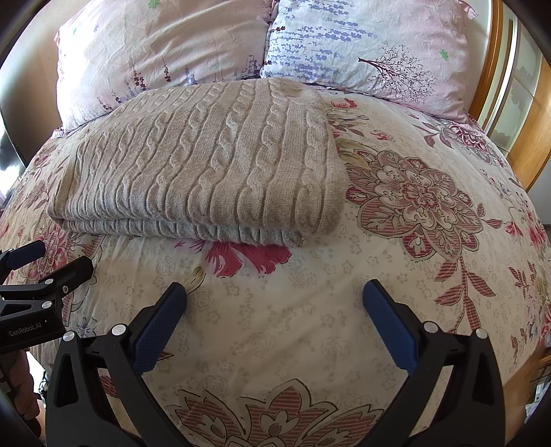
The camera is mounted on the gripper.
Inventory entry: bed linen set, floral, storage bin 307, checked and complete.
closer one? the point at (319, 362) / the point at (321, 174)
The point at (319, 362) is closer to the camera.
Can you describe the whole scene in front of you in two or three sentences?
I'm looking down at a bed covered with a beige, floral-patterned spread. A folded, cable-knit beige item lies on it, and two light pillows with printed designs rest at the far end. Parts of black grippers are visible along the lower edge of my view.
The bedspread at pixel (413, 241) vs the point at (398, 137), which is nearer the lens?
Should be the bedspread at pixel (413, 241).
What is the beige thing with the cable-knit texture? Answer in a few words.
A folded knit blanket or cushion
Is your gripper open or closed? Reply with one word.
Open
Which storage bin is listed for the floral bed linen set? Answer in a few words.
Bin 307
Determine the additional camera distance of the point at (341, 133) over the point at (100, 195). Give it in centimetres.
Just about 9.5 cm.
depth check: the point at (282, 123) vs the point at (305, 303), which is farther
Probably the point at (282, 123).
